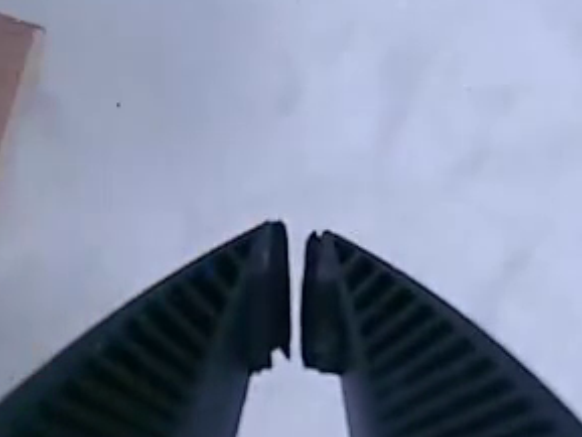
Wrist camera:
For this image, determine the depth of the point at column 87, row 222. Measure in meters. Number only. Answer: 0.182
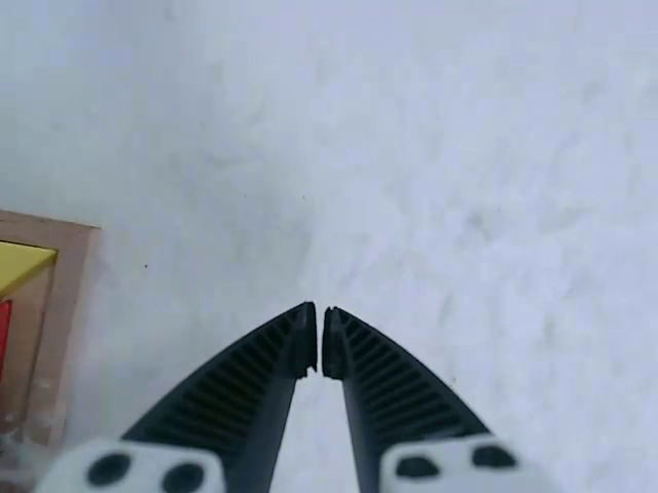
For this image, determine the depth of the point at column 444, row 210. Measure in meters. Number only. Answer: 0.168
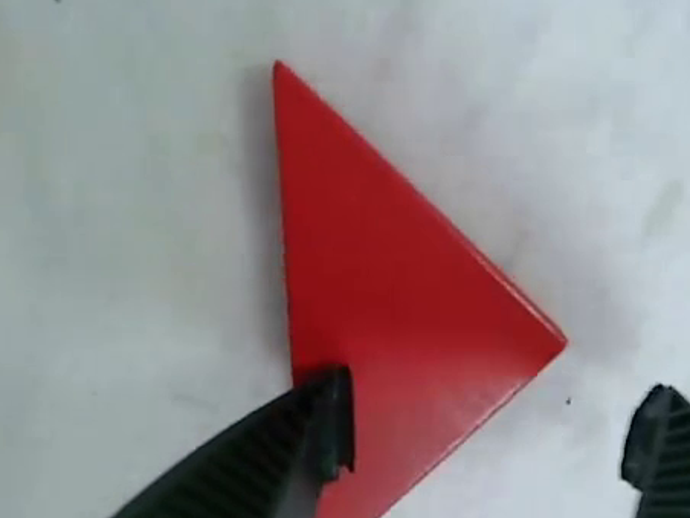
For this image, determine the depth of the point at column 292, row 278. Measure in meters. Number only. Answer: 0.116
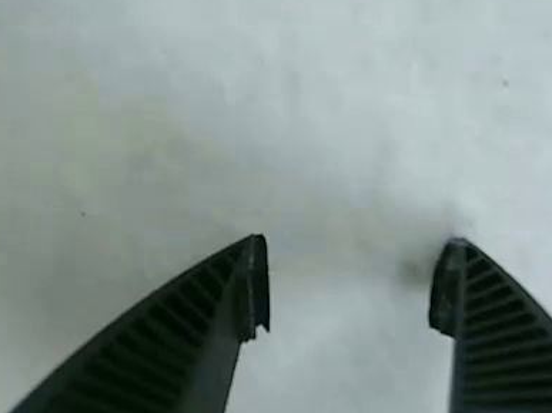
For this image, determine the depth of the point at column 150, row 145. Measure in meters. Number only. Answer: 0.116
